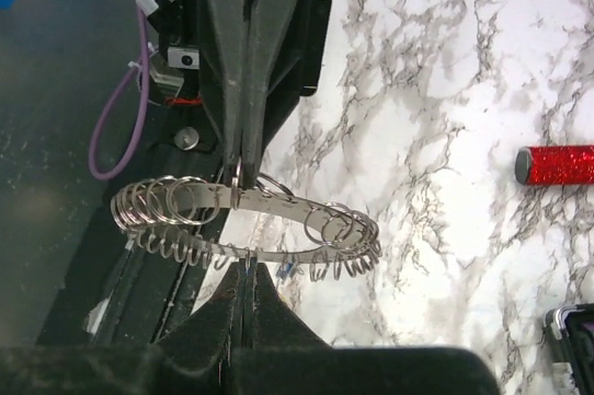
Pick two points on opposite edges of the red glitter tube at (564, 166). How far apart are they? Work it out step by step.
Physical size ≈ 3.6 cm
Endpoints: (564, 146), (565, 184)
Apparent size = √((565 − 564)² + (184 − 146)²) = 38 px
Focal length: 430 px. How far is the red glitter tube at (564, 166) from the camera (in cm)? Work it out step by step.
Depth = focal length × physical size ÷ apparent size = 430 × 3.6 ÷ 38 = 40.7 cm
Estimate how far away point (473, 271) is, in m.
0.420
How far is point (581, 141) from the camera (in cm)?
44.7
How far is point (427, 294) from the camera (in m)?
0.420
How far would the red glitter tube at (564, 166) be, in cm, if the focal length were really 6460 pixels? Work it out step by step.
Depth = focal length × physical size ÷ apparent size = 6460 × 3.6 ÷ 38 = 612.0 cm
